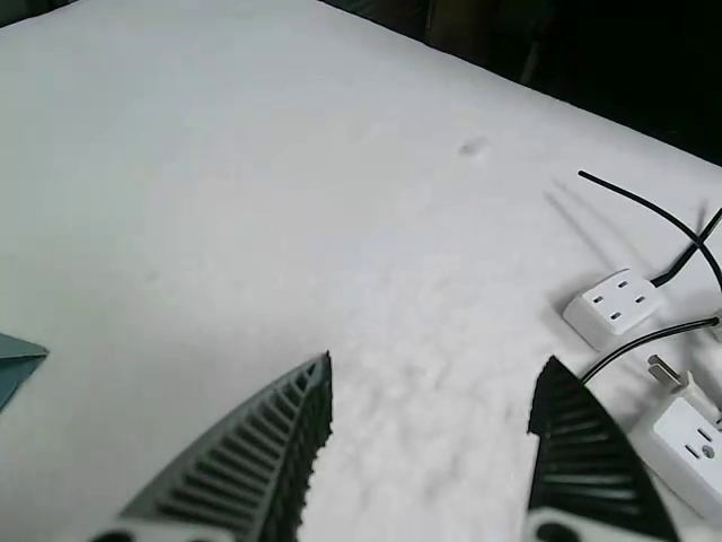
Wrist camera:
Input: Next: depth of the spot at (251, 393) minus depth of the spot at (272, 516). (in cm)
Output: Something like 14.9 cm.
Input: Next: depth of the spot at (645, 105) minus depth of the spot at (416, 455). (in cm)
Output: Something like 27.6 cm.
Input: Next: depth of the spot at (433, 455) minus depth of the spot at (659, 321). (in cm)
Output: Something like -6.4 cm.
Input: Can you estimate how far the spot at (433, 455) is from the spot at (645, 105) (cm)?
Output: Best guess: 44.2 cm.
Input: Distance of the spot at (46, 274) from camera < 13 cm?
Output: No
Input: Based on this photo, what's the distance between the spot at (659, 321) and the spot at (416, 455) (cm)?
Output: It's about 16.7 cm.
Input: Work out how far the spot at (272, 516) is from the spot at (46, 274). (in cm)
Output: Best guess: 23.0 cm.
